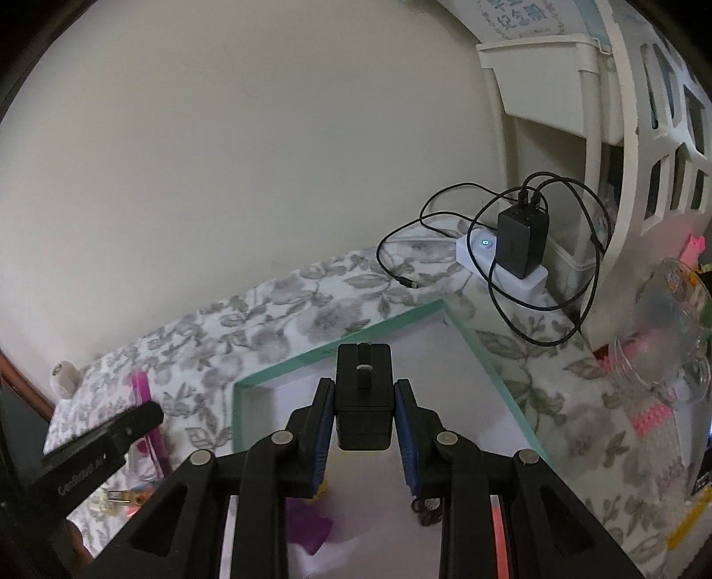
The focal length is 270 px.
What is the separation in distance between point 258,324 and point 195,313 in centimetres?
18.1

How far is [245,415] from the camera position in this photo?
0.793ft

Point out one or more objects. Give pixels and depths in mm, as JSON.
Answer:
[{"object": "black block", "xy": [364, 397], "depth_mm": 107}, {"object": "green-rimmed tray", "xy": [311, 358], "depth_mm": 260}]

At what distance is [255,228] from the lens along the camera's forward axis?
1.303 ft

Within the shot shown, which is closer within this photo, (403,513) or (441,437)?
(441,437)

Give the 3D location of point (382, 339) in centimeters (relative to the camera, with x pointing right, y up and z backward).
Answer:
(2.1, -2.4, -26.5)

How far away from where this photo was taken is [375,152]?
351 mm

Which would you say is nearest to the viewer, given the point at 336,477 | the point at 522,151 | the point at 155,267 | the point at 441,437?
the point at 441,437

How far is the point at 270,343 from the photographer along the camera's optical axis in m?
0.317

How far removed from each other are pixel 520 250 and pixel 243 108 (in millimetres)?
390

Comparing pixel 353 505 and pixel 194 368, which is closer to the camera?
pixel 353 505

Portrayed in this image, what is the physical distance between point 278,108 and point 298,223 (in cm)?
18.6

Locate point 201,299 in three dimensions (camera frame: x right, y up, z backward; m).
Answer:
(-0.301, 0.027, -0.457)

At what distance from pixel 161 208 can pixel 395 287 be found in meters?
0.394

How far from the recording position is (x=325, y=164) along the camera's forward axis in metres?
0.354

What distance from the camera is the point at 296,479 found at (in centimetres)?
6.4

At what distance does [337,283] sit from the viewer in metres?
0.365

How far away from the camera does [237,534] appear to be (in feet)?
0.132
